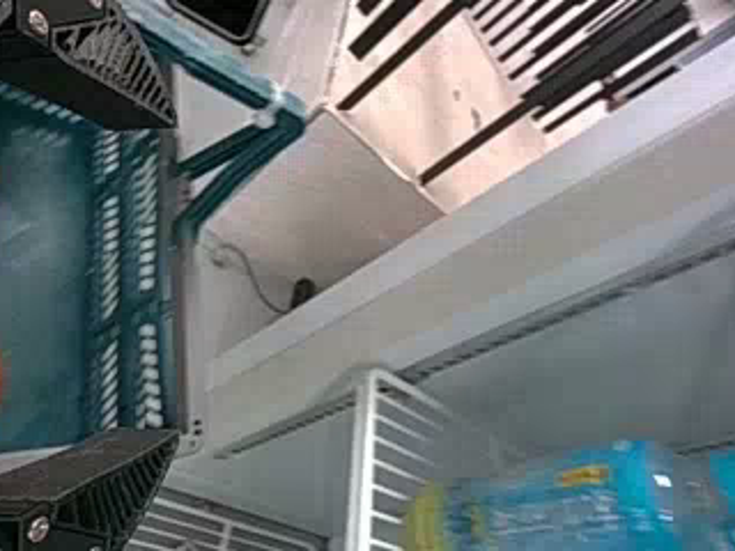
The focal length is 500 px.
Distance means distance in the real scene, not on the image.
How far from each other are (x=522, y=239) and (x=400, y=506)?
201mm

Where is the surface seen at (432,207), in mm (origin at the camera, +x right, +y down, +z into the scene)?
(163, -170, 1255)

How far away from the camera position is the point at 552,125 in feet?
8.40

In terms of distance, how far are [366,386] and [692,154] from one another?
25.3 centimetres

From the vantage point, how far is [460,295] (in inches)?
13.13

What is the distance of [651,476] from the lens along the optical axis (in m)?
0.25

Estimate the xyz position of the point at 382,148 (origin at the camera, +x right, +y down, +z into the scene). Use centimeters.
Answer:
(3.5, -30.2, 117.9)

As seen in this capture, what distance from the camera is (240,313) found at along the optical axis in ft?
4.44

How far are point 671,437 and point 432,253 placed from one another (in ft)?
1.11

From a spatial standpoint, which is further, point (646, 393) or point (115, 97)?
point (646, 393)

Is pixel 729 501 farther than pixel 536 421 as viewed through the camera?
No

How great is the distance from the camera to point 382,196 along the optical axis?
123.7 cm

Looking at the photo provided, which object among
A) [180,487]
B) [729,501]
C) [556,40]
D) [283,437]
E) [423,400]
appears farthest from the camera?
[556,40]

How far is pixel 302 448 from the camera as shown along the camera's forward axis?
0.54 metres

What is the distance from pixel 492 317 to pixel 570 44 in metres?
2.88

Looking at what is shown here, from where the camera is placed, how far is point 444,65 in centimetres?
188.1

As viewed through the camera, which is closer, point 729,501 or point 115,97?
point 115,97

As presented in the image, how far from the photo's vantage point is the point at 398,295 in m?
0.34

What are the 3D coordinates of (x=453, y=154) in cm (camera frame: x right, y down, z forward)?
(20.1, -28.2, 116.8)

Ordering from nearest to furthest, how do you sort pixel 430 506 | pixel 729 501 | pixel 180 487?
pixel 729 501, pixel 430 506, pixel 180 487

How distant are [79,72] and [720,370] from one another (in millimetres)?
448

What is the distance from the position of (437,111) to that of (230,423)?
4.313 feet

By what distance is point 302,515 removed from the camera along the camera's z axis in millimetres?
738
